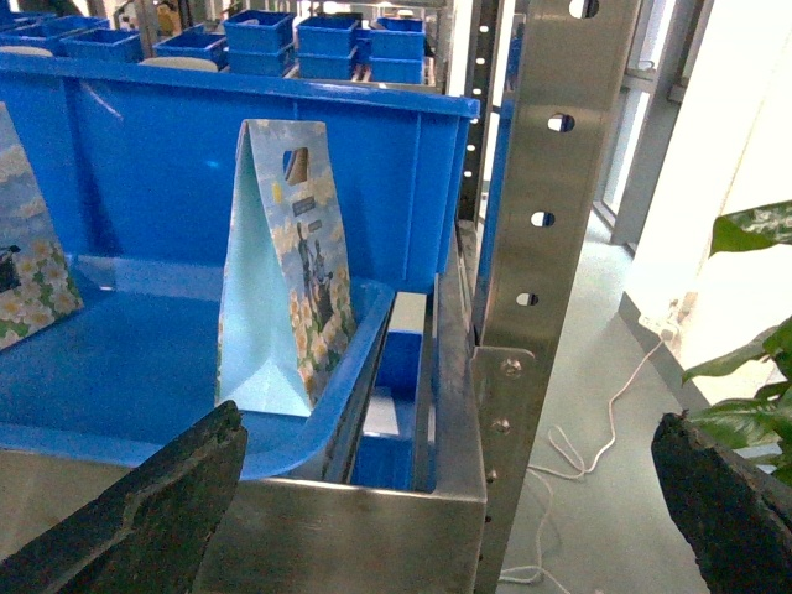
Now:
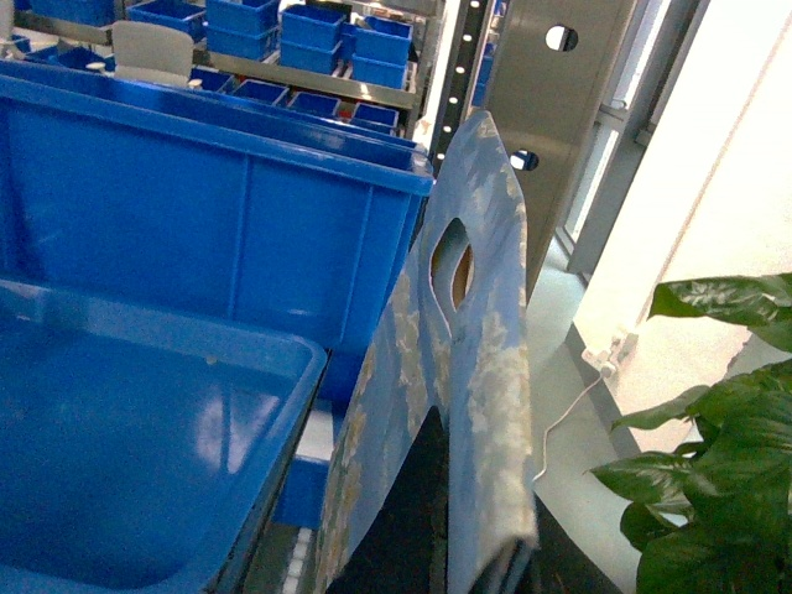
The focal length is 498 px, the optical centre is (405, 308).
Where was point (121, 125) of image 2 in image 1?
[177, 90]
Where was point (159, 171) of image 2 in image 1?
[215, 130]
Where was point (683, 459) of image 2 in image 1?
[766, 402]
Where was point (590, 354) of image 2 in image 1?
[648, 319]
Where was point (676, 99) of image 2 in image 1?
[708, 42]
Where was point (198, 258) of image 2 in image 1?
hidden
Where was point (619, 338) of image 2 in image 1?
[676, 298]
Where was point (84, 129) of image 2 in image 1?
[144, 99]
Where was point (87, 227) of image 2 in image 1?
[154, 196]
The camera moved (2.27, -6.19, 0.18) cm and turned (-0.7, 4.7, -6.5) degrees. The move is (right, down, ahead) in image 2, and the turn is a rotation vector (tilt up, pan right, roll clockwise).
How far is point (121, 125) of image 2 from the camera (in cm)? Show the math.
Match in image 1: (177, 90)
Lens distortion: small
Without the rotation = (177, 90) rotated by (0.7, -4.7, 6.5) degrees = (152, 46)
Disparity in y = 46 - 125 = -79 px
Pixels from centre = 46 - 308 = -262 px
Depth = (focal length × move down - pixels from centre × move ahead) / disparity = (498 × (-6.19) - (-262) × 0.18) / (-79) = (-3082.62 - (-47.16)) / (-79) = -3035.46 / (-79) = 38.4 cm
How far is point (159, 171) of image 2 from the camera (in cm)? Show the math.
Match in image 1: (215, 130)
Lens distortion: small
Without the rotation = (215, 130) rotated by (0.7, -4.7, 6.5) degrees = (189, 93)
Disparity in y = 93 - 171 = -78 px
Pixels from centre = 93 - 308 = -215 px
Depth = (focal length × move down - pixels from centre × move ahead) / disparity = (498 × (-6.19) - (-215) × 0.18) / (-78) = (-3082.62 - (-38.7)) / (-78) = -3043.92 / (-78) = 39.0 cm
